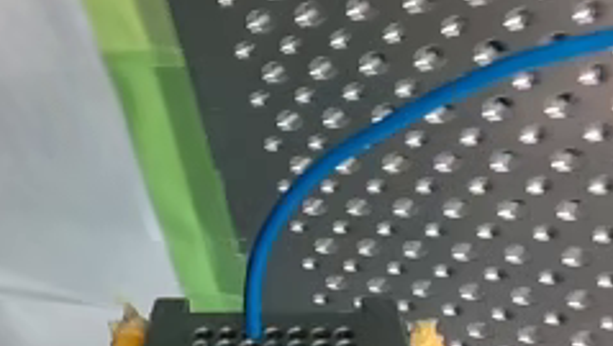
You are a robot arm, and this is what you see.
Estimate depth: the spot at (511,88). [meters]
Approximately 0.262 meters.
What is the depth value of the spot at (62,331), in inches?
It's about 18.6 inches away.
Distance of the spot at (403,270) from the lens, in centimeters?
About 32.1 centimeters.
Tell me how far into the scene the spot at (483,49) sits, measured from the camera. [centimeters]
Depth: 26.1 centimeters.
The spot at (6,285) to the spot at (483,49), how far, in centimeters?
~35.4 centimeters
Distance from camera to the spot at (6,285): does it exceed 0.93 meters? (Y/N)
N
